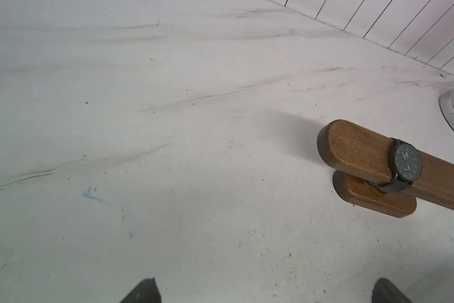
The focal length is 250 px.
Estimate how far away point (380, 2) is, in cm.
52.4
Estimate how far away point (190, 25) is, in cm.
37.0
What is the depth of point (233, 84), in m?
0.349
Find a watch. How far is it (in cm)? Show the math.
Pixel: (402, 158)
Edges: (385, 193), (413, 146)
Apparent span = sqrt((413 - 385)^2 + (193 - 146)^2) = 55 px
True span ≈ 5.7 cm
Distance = focal length * true span / apparent span = 250 * 5.7 / 55 = 25.9 cm
